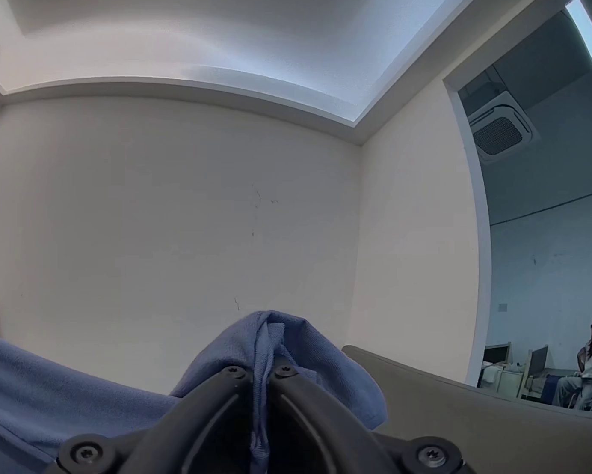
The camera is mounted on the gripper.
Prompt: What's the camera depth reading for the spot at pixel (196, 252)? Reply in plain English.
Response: 119.8 centimetres.

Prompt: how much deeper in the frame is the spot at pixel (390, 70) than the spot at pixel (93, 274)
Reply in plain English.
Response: 20.2 centimetres more distance.

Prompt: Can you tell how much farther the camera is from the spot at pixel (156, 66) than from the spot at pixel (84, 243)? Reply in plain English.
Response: Just about 26.7 centimetres.

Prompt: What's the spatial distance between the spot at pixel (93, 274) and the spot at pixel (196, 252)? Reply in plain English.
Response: Somewhere around 60.9 centimetres.

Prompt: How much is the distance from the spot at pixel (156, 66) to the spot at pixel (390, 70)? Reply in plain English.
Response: 154.5 centimetres

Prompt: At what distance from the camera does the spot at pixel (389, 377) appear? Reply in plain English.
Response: I'd say 86.8 centimetres.

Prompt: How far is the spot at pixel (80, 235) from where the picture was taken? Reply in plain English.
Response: Estimated at 99.1 centimetres.

